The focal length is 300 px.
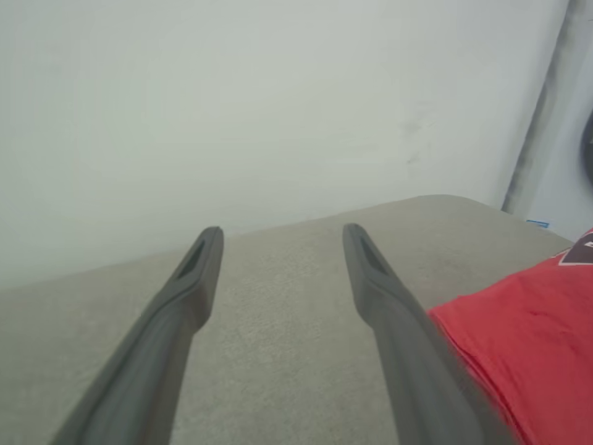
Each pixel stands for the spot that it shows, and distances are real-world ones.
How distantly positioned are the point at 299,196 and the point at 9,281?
579mm

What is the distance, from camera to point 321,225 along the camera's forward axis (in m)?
0.511

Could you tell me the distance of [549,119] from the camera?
0.931 meters

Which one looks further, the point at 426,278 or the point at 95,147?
the point at 95,147

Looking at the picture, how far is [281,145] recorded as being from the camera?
640 mm

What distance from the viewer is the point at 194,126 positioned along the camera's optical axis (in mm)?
548

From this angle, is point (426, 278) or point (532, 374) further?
point (426, 278)

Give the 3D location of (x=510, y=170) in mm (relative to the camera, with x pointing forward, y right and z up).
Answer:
(1058, 764, 185)

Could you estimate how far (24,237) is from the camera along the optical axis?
1.663ft

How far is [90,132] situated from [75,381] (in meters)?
0.394

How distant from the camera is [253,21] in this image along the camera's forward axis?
0.516 m

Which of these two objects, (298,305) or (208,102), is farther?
(208,102)

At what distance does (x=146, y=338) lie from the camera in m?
0.065

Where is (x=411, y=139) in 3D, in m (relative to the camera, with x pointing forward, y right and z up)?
(0.791, 0.304, 0.221)

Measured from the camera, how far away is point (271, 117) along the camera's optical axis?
605 millimetres

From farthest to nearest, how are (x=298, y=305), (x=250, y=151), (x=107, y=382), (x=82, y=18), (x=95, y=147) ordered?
(x=250, y=151), (x=95, y=147), (x=82, y=18), (x=298, y=305), (x=107, y=382)

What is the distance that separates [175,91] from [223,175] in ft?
0.573

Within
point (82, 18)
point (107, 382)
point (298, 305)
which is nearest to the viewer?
point (107, 382)

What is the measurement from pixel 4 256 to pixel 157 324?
2.117 ft

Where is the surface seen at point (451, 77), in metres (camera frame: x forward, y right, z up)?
(0.760, 0.401, 0.375)

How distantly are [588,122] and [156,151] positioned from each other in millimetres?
1162

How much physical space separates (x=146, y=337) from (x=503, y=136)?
1175mm

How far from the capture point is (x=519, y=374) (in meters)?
0.226
